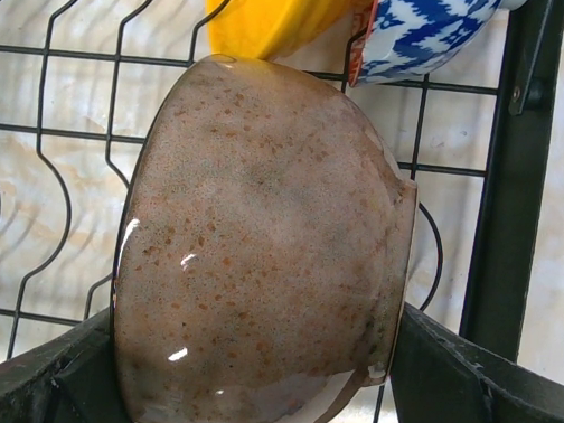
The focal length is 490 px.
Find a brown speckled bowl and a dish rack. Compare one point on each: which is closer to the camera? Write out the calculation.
Brown speckled bowl: pixel (265, 253), depth ≈ 10.6 cm
Dish rack: pixel (517, 196), depth ≈ 18.1 cm
Depths: 10.6 < 18.1
Closer to the camera: brown speckled bowl
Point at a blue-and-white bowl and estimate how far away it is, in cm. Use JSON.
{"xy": [432, 17], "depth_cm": 14.5}
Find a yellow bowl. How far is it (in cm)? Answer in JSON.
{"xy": [287, 6], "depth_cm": 14.1}
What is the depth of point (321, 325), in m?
0.110
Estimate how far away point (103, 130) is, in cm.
25.2
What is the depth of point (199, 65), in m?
0.122
